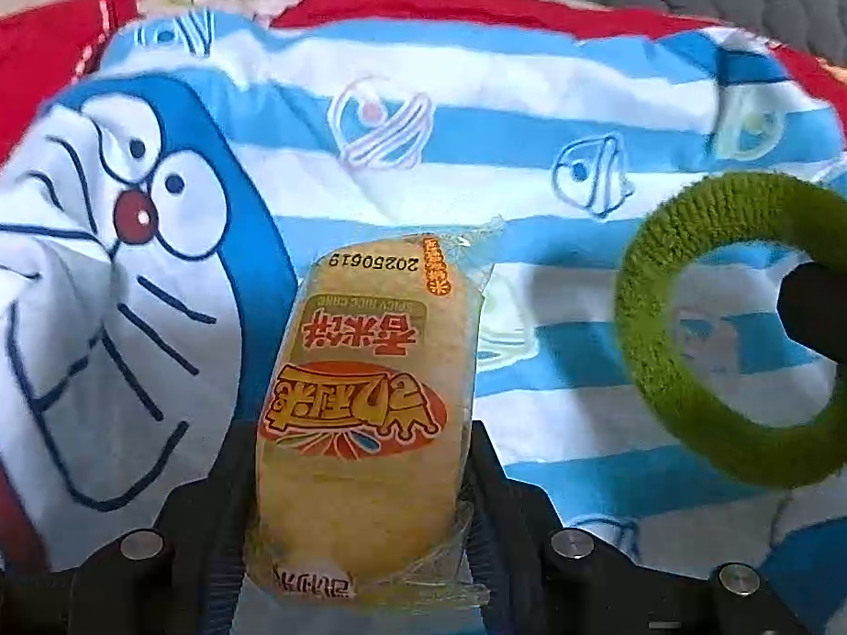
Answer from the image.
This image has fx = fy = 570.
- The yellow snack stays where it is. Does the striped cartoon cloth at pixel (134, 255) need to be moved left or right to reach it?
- right
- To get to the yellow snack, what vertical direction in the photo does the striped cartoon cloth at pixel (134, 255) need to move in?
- down
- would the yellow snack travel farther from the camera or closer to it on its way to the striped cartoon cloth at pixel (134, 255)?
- farther
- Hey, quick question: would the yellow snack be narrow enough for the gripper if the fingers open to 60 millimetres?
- yes
